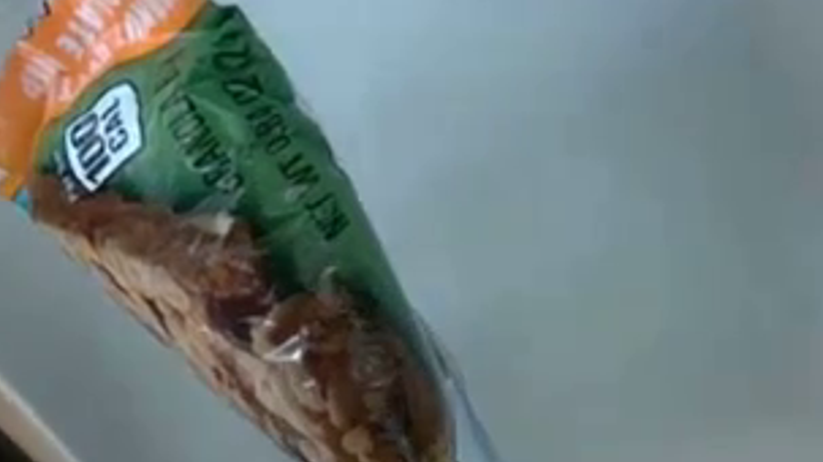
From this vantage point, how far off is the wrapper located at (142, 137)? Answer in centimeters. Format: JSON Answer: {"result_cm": 9.2}
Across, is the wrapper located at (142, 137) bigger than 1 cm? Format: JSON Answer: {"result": true}
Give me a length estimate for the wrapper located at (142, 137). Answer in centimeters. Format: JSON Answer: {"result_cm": 5.9}
